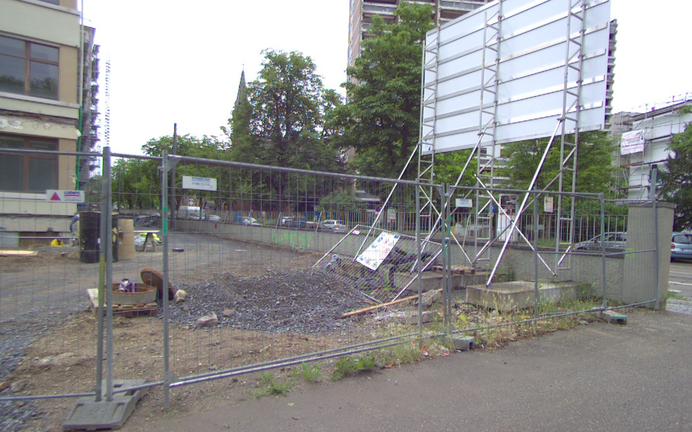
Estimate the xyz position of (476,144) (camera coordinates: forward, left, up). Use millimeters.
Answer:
(10493, -3148, 1668)

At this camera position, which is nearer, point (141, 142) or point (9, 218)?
point (9, 218)

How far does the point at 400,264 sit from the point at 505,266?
2.75 metres

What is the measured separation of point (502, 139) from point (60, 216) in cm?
1954

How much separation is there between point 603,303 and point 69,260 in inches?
546

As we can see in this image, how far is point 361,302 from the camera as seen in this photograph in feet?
25.7

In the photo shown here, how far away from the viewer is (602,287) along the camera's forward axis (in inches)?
347

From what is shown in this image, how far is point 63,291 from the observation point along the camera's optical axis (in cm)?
767

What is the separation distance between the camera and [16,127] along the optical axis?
60.0ft

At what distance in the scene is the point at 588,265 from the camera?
29.8ft

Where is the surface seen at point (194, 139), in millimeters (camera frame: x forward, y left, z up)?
(56866, 20623, 9984)

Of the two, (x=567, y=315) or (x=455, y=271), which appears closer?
(x=567, y=315)

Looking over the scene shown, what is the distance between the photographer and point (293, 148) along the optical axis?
28.8 metres

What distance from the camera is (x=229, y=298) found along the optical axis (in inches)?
244

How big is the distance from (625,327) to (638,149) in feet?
136

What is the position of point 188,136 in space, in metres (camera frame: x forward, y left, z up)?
(55.20, 20.82, 10.14)

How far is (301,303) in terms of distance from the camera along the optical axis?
695 cm

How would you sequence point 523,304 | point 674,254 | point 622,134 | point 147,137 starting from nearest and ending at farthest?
point 523,304
point 674,254
point 622,134
point 147,137

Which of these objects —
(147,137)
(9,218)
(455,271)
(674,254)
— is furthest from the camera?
(147,137)

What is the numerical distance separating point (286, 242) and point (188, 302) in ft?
46.8

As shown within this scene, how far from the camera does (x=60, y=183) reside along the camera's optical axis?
1936 cm

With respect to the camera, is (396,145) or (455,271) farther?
(396,145)

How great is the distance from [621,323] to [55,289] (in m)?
10.1
